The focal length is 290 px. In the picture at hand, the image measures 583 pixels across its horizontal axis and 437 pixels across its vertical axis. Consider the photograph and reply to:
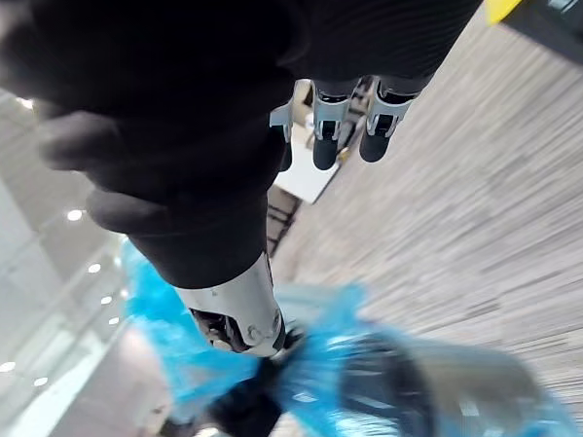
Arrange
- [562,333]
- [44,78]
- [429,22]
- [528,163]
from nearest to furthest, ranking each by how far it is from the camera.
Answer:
[44,78] < [429,22] < [562,333] < [528,163]

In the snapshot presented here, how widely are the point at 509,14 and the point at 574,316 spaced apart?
3.243 feet

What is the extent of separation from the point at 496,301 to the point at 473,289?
113mm

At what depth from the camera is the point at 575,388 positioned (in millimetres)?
643

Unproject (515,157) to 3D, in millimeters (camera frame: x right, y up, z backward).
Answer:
(911, 249, -1225)

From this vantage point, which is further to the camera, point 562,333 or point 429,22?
point 562,333

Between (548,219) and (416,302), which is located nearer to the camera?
(548,219)

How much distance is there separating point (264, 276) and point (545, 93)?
1597 millimetres

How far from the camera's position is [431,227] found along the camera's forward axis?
152.2 cm

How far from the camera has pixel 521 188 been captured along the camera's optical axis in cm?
110.7

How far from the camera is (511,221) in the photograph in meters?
1.071

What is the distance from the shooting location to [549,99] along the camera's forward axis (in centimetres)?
121.2

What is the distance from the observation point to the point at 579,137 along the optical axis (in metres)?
0.985

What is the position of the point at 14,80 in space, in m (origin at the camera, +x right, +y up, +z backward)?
(-0.080, 0.040, -0.081)

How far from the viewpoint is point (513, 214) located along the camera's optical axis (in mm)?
1075

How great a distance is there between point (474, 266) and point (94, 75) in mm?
1299

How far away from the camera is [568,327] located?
72.5 centimetres

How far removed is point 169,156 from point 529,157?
4.704 feet

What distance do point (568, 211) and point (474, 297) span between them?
1.245 feet

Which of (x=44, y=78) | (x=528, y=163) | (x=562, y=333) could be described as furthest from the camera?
(x=528, y=163)

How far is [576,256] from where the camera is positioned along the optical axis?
2.623ft

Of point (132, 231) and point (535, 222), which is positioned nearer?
point (132, 231)

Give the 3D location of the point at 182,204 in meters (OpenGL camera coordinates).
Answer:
(-0.043, 0.005, -0.113)
